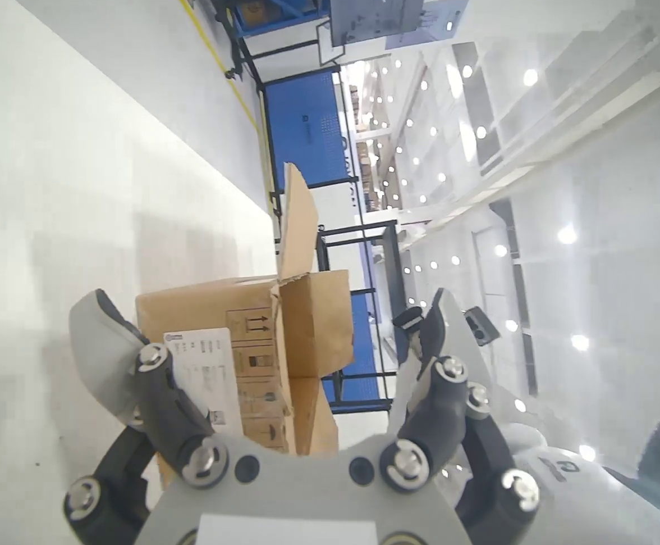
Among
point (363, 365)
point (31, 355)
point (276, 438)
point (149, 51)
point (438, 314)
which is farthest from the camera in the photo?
point (363, 365)

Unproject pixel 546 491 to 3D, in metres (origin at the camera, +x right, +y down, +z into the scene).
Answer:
(0.350, 0.350, 0.414)

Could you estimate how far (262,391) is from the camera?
0.883ft

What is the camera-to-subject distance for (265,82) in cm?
336.0

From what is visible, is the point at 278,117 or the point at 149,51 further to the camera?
the point at 278,117

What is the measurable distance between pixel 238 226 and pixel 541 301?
5.458 metres

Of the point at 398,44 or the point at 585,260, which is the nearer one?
the point at 398,44

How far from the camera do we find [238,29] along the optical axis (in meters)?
2.502

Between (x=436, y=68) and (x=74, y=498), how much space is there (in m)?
6.510

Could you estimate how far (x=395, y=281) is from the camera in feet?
4.131

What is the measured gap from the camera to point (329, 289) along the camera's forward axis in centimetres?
60.6

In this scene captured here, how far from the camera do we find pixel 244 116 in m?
2.766

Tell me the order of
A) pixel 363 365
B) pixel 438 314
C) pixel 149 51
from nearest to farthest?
pixel 438 314 < pixel 149 51 < pixel 363 365

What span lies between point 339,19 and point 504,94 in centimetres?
356.1

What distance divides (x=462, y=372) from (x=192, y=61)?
2516 mm

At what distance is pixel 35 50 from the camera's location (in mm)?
175

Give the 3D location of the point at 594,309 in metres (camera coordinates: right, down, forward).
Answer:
(3.698, 0.510, 3.830)

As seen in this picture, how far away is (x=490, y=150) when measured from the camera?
483.0 cm

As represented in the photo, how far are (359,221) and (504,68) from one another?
3.785 meters

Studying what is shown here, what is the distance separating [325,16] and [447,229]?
505.5 centimetres

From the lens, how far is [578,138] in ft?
12.979

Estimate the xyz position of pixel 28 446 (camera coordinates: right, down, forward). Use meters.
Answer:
(-0.205, 0.119, 0.145)

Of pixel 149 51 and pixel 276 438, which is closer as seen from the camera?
pixel 276 438
